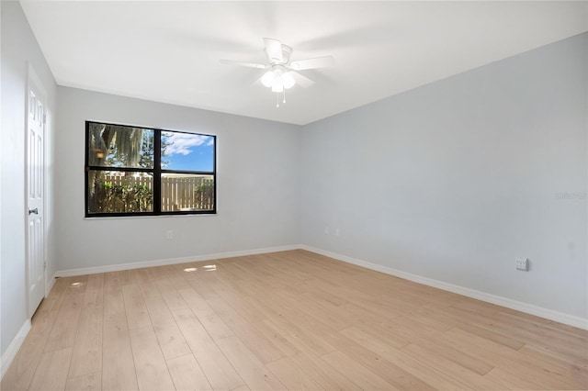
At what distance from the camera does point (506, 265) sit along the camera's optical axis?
276 centimetres

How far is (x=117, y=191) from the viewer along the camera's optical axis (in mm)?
3979

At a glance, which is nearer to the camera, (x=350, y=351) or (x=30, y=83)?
(x=350, y=351)

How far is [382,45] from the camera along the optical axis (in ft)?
8.30

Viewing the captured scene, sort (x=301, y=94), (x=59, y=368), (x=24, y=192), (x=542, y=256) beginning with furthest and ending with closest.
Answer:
1. (x=301, y=94)
2. (x=542, y=256)
3. (x=24, y=192)
4. (x=59, y=368)

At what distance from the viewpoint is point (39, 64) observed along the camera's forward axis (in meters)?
2.62

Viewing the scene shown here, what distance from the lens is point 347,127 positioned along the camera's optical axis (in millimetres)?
4602

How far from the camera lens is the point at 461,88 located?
123 inches

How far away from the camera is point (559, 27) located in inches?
89.5

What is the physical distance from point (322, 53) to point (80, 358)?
10.3 ft

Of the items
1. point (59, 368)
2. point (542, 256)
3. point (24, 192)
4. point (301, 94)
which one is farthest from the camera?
point (301, 94)

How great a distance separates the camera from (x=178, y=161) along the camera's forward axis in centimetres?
445

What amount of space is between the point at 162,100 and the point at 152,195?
4.70 feet

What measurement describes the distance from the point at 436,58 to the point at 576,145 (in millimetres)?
1439

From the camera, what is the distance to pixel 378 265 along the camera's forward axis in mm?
4059

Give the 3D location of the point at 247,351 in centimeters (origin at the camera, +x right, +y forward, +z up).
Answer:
(-33, 195, -111)

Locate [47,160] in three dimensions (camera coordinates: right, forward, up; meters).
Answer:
(-2.73, 3.05, 0.39)

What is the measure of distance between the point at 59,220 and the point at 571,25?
18.7 ft

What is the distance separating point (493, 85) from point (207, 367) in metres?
3.63

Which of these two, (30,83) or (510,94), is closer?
(30,83)

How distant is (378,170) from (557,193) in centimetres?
200

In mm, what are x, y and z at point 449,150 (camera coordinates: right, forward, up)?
(1836, 3248, 536)
